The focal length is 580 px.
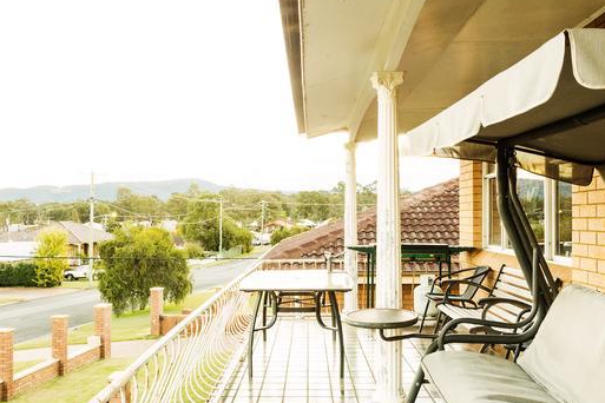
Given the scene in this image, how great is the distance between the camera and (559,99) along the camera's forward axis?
224cm

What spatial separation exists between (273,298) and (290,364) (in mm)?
1459

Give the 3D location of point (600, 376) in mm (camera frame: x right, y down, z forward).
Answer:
(1217, 723, 2330)

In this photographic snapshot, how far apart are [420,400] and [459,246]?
3801 mm

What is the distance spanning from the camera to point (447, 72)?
5.51m

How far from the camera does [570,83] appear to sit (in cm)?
195

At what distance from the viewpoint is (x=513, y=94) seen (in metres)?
1.55

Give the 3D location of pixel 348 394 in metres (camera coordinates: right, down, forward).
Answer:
(0.34, 1.44, 4.16)

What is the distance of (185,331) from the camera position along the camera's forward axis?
3.48m

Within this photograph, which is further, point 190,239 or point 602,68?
point 190,239

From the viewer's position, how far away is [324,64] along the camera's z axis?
4.84m

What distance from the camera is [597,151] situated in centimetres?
320

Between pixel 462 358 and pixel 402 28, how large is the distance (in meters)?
1.90

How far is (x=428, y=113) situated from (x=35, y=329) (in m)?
36.9

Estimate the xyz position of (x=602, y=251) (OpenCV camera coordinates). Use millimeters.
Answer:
(2003, 355, 3934)

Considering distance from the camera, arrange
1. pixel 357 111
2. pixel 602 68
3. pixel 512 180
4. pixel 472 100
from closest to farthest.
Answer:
pixel 602 68 → pixel 472 100 → pixel 512 180 → pixel 357 111

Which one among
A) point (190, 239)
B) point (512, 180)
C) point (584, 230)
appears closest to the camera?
point (512, 180)

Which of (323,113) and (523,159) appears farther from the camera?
(323,113)

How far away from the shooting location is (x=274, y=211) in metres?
60.9

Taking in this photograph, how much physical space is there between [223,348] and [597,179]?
3904 mm

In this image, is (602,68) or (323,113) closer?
(602,68)

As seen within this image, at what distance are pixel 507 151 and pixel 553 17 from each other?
1.29 m

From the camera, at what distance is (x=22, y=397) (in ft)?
53.7
